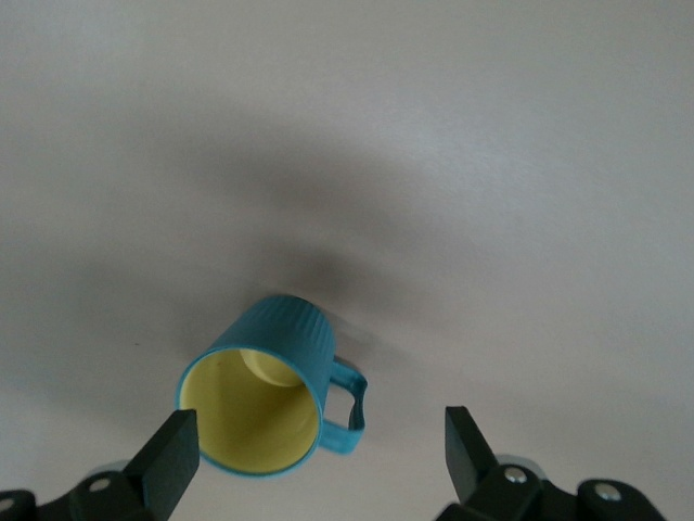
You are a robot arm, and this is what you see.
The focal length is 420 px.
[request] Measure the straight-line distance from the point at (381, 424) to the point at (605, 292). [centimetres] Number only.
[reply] 18.7
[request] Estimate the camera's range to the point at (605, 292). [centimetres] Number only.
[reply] 28.6
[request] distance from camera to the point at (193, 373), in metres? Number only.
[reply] 0.245
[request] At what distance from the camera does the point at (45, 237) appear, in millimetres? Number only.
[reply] 307
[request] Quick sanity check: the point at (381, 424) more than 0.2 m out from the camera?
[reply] Yes.
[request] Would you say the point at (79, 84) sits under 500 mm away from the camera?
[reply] Yes.
